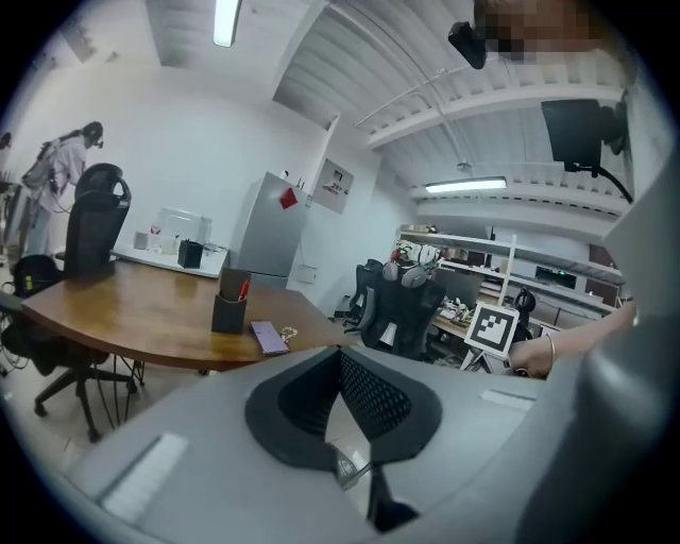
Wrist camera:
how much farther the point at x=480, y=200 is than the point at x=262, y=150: 0.91 meters.
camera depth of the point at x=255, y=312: 0.52 meters.
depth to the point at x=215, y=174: 1.29 meters.
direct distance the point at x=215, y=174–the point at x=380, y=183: 2.49 meters.
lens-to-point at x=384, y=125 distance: 1.76 meters.
